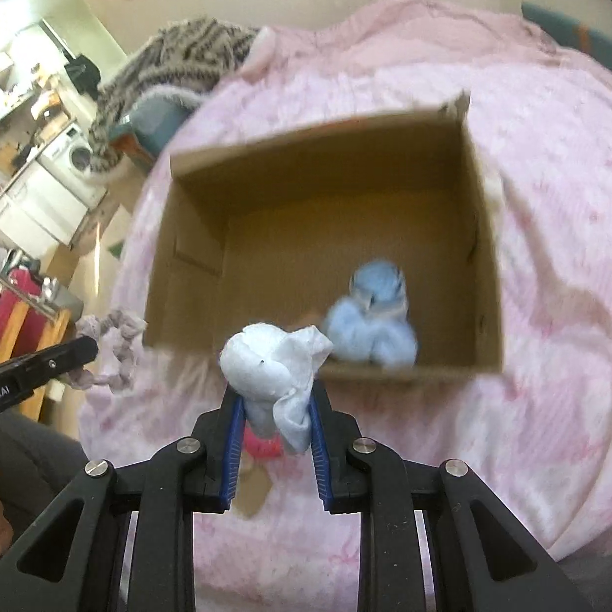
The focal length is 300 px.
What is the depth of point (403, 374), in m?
0.17
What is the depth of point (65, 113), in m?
1.99
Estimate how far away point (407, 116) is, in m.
0.18
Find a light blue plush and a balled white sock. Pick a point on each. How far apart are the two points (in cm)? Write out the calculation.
Light blue plush: pixel (371, 323), depth ~ 20.8 cm
Balled white sock: pixel (267, 360), depth ~ 10.5 cm
Difference across the image ~ 7.0 cm
Depth difference = 20.8 - 10.5 = 10.3 cm
Straight-line distance = sqrt(difference across the image**2 + depth difference**2) = sqrt(7.0**2 + 10.3**2) = 12.5 cm
